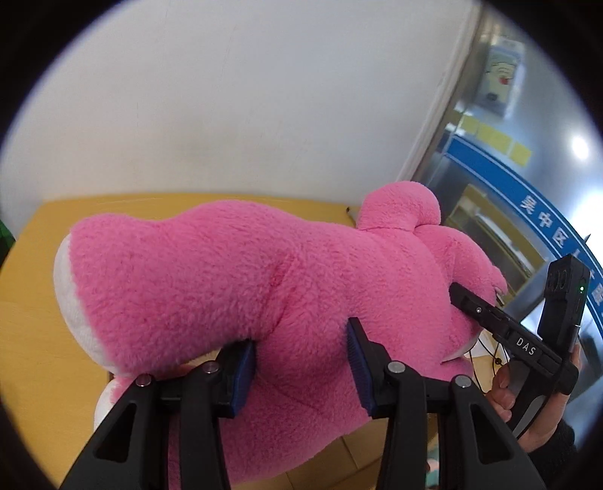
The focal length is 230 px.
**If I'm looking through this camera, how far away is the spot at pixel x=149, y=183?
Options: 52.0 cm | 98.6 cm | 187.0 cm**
52.0 cm

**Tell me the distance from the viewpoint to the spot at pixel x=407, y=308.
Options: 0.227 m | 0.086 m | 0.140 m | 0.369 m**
0.140 m

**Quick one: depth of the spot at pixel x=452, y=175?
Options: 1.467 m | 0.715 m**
0.715 m

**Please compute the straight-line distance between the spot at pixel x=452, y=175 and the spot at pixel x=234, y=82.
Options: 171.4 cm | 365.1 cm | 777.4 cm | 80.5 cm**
80.5 cm

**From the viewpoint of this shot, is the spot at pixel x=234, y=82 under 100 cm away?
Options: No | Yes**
Yes

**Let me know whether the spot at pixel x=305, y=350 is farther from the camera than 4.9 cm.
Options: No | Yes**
Yes

